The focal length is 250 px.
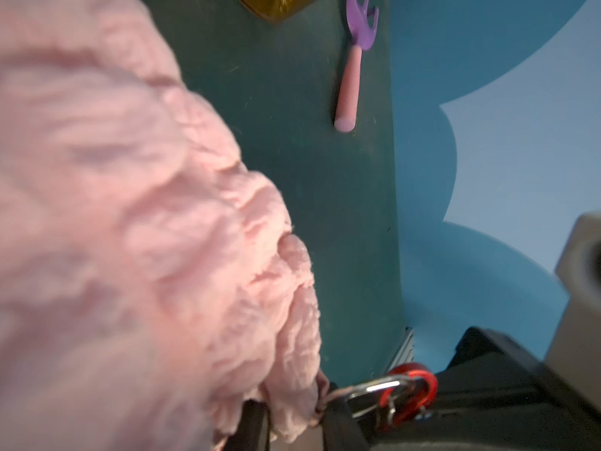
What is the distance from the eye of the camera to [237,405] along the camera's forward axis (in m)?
0.082

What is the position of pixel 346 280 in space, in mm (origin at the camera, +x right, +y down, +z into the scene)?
(60, 69, 330)

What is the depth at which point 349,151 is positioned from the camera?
0.335m

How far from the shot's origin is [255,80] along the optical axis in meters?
0.205

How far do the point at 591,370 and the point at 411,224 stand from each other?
1.421 feet

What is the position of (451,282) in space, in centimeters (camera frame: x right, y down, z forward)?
(29.6, 10.6, 49.2)

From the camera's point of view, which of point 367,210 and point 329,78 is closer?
point 329,78

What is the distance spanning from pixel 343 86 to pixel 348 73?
1.7 cm

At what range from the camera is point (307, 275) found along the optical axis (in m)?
0.119

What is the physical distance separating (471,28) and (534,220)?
12.20 inches

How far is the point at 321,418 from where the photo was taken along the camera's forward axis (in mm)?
86

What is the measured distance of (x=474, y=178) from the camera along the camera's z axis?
0.452 m

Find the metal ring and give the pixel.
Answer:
(370, 388)

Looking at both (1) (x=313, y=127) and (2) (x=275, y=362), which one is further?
(1) (x=313, y=127)

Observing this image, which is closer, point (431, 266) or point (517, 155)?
point (517, 155)

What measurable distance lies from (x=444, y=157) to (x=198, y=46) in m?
0.449

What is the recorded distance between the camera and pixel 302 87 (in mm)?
254

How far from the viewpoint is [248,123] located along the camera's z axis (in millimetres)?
198
